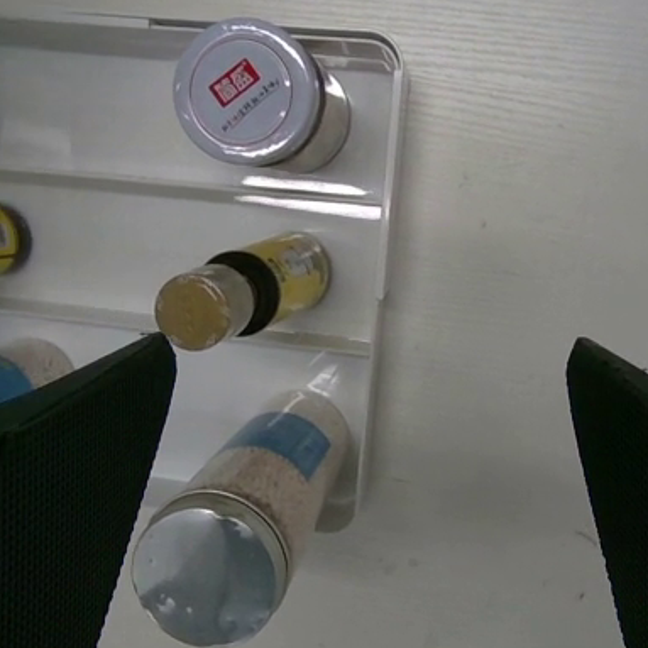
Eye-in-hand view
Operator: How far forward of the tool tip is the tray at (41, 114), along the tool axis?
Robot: About 0.236 m along the axis.
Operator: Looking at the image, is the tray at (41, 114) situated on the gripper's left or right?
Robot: The answer is left.
